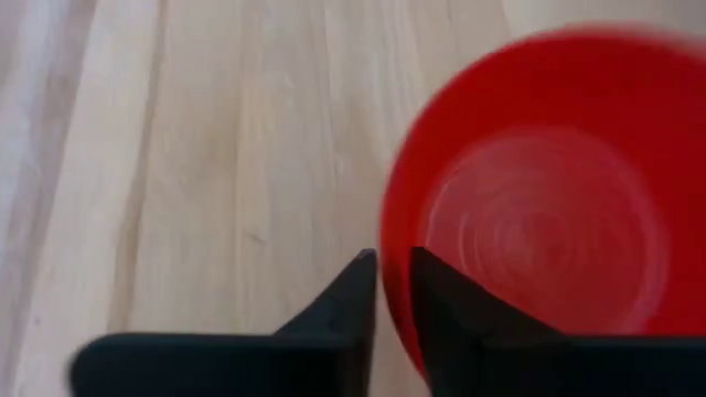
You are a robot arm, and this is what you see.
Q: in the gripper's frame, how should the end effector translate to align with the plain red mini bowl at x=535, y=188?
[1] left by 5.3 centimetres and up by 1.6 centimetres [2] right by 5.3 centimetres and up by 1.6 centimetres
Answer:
[2]
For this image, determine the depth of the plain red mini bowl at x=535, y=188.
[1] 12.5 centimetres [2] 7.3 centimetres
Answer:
[1]
